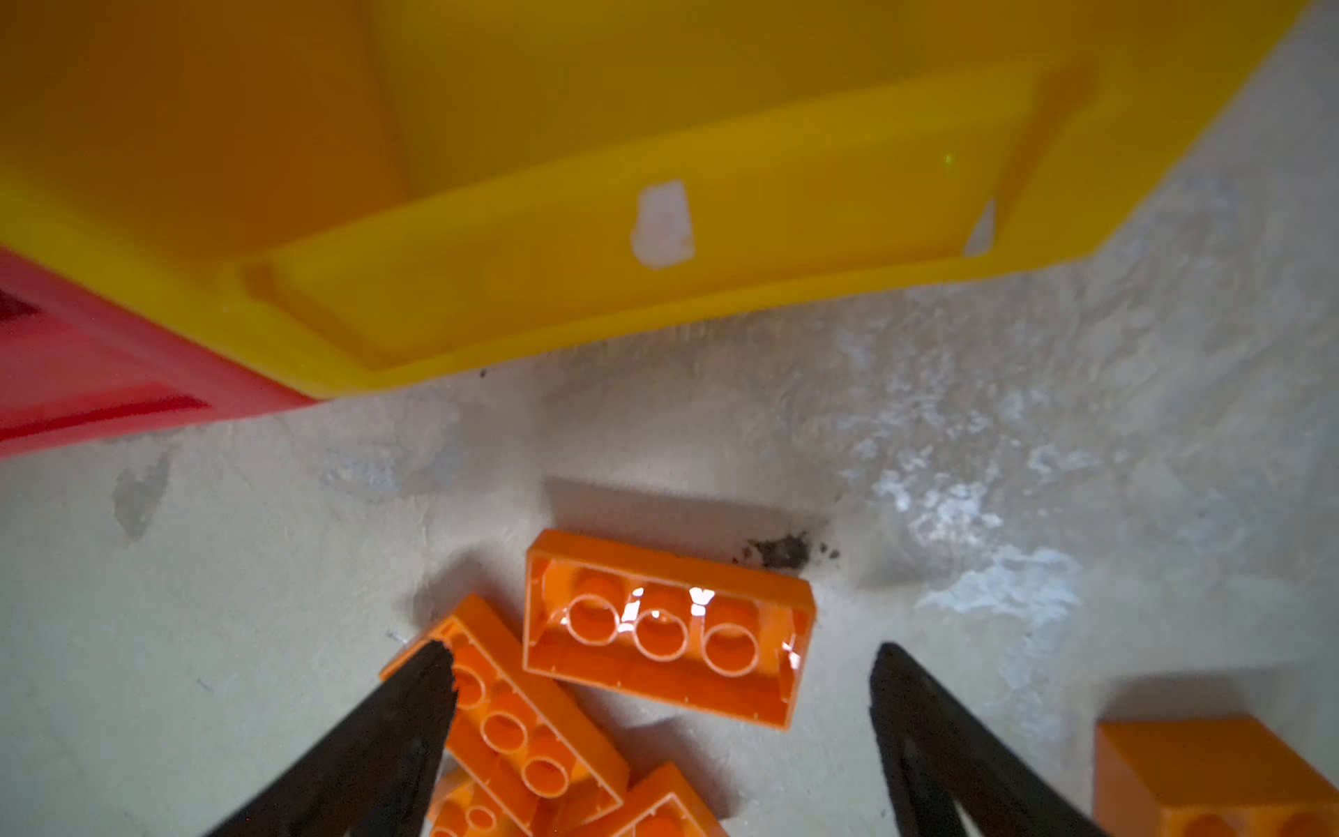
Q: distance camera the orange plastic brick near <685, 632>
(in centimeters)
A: 10.6 cm.
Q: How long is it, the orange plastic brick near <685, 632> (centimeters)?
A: 6.4 cm.
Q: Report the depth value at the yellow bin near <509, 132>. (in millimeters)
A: 92 mm.
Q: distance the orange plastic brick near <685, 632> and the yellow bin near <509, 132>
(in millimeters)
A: 105 mm.
